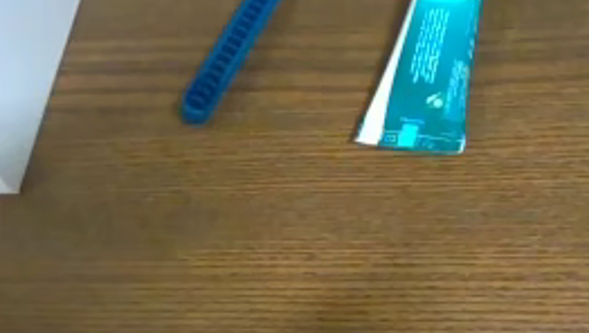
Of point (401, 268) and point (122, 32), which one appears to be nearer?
point (401, 268)

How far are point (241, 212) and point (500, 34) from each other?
0.374ft

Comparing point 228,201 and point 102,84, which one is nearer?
point 228,201

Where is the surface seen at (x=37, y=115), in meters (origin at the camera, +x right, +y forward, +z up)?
(-0.095, 0.272, 0.019)

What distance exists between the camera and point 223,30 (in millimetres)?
287

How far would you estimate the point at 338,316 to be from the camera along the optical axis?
8.34 inches

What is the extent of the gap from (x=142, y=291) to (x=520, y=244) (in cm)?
11.6

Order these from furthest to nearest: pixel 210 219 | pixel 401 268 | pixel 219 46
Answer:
1. pixel 219 46
2. pixel 210 219
3. pixel 401 268

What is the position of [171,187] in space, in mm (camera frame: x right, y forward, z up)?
(-41, 248, -7)

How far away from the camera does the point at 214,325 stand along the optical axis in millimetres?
216

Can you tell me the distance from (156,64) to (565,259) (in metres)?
0.164

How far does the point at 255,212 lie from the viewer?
236 millimetres

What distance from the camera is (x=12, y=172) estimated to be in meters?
0.255

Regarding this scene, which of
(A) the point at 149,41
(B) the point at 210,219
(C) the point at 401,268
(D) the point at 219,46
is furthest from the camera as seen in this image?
(A) the point at 149,41

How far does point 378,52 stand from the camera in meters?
0.267

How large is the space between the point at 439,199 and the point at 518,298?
0.040 metres

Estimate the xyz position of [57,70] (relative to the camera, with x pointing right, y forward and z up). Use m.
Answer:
(-0.093, 0.288, 0.037)

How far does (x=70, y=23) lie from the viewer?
0.302 m

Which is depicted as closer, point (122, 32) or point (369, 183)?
point (369, 183)

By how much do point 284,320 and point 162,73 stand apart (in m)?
0.114

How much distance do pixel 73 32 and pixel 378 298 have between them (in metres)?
0.172

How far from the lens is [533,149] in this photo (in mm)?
233

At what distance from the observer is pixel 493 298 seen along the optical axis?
0.678 ft
